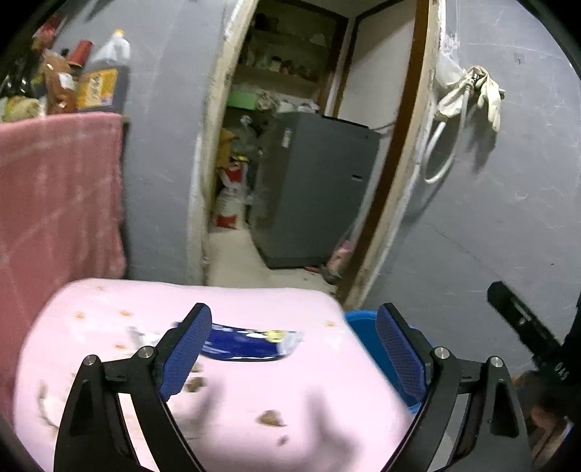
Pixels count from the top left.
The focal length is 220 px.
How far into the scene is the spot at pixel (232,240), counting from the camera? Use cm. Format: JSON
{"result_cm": 145.8}
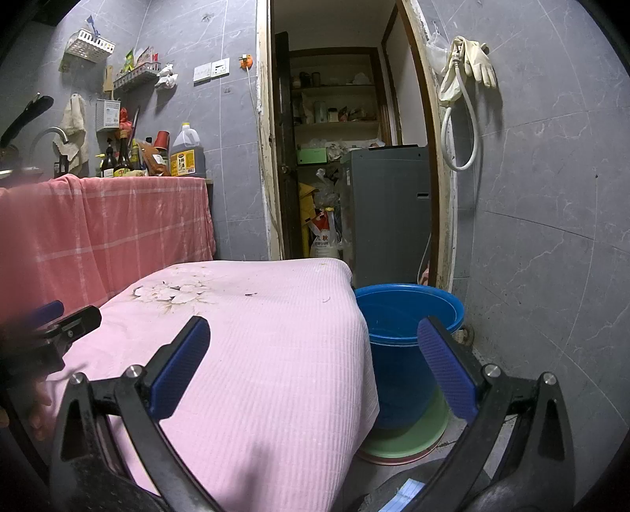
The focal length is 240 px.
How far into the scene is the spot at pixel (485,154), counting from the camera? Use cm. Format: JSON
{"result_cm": 68.2}
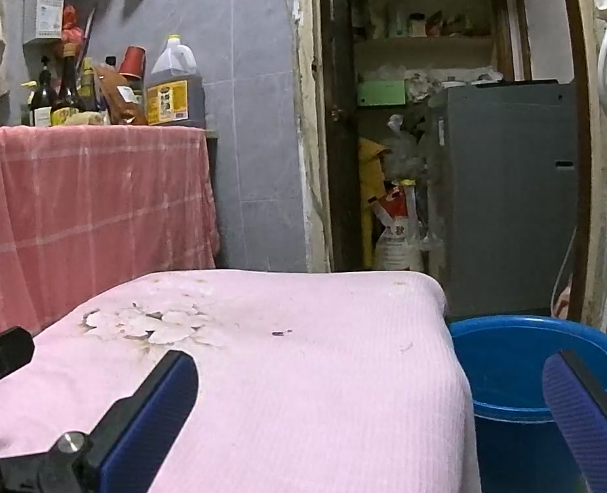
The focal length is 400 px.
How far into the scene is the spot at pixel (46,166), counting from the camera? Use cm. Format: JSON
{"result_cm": 44.5}
